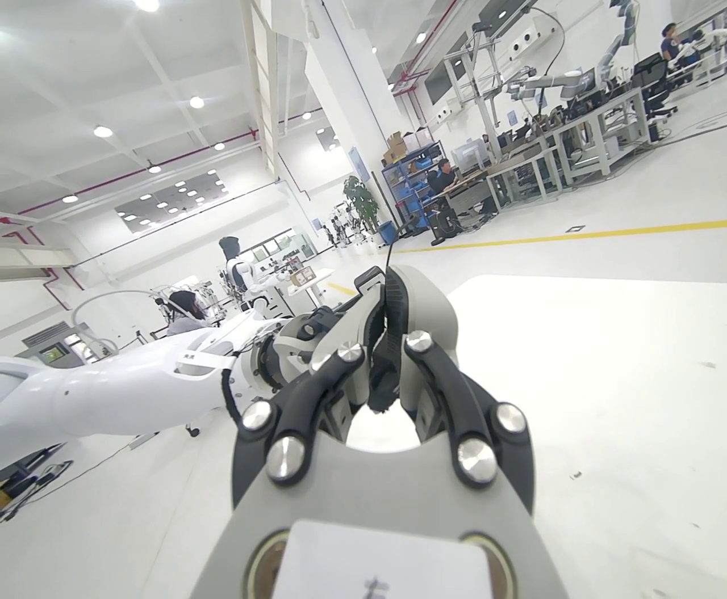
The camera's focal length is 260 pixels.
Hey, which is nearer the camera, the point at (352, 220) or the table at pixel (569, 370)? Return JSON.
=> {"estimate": "table at pixel (569, 370)"}
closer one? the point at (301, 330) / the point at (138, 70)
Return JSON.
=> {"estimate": "point at (301, 330)"}
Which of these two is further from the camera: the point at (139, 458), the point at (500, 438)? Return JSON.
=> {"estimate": "point at (139, 458)"}
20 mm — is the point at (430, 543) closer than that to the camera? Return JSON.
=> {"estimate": false}
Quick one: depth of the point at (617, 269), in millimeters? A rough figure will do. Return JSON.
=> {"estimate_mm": 1583}
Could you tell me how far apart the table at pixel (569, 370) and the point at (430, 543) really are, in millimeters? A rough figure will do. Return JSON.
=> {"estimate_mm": 419}
